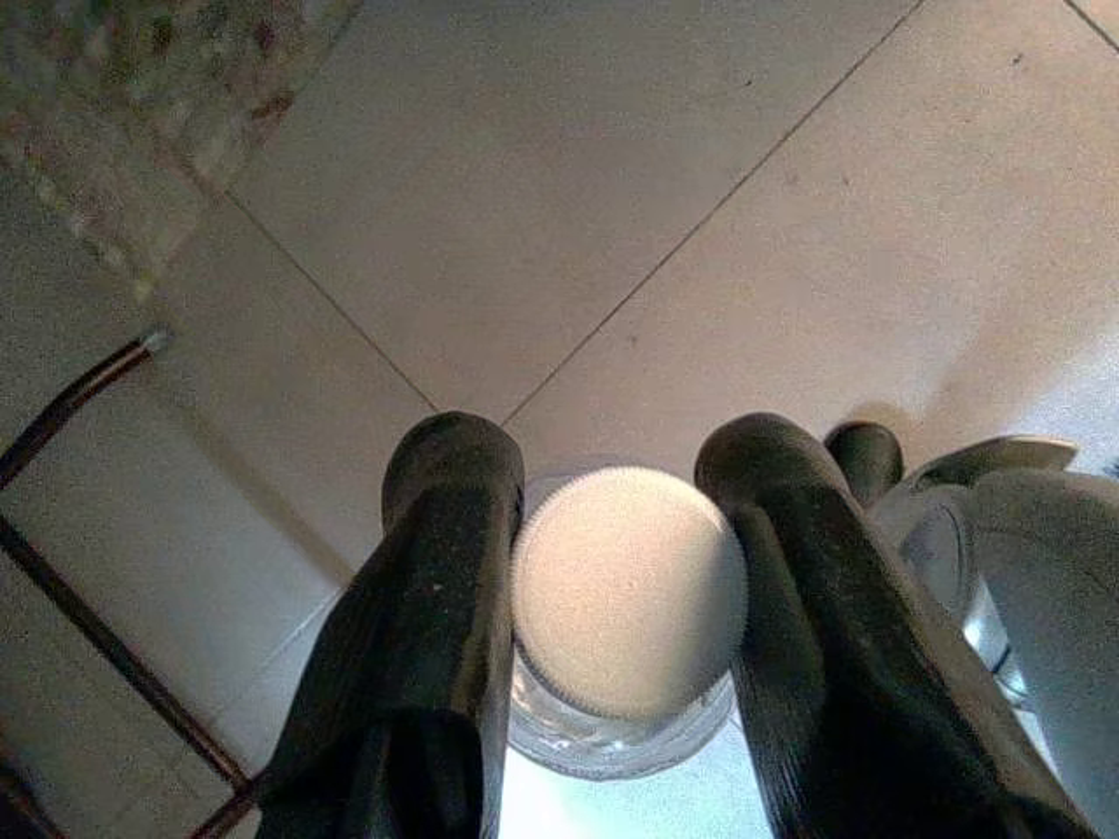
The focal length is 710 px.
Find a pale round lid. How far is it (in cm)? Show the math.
Location: (626, 560)
Edges: (629, 467), (629, 717)
Span in pixels = 717 - 467 = 250 px
Actual span ≈ 2.7 cm
Distance = focal length * actual span / span in pixels = 710 * 2.7 / 250 = 7.7 cm
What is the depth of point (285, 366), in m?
0.729
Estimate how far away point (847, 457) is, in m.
0.601
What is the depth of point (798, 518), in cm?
7.8
